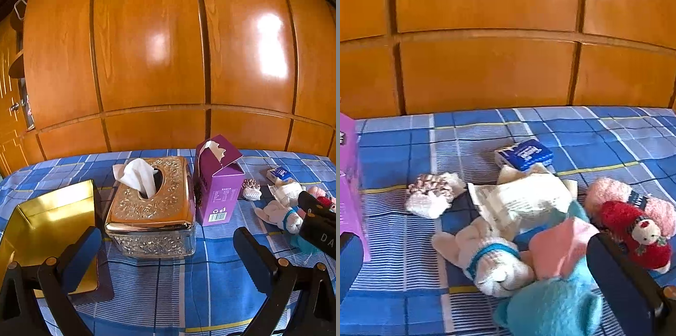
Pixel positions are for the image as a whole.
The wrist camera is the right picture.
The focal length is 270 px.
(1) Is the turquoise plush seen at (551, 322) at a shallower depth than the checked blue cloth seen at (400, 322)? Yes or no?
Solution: Yes
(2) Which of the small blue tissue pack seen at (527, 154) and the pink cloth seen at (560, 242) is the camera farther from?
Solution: Seen from the camera, of the small blue tissue pack seen at (527, 154) and the pink cloth seen at (560, 242) the further one is the small blue tissue pack.
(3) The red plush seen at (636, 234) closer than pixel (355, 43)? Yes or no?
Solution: Yes
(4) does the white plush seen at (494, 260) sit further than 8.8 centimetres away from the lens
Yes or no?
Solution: Yes
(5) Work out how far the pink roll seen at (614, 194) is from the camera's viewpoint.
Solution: From the look of it, the pink roll seen at (614, 194) is 32.2 centimetres from the camera.
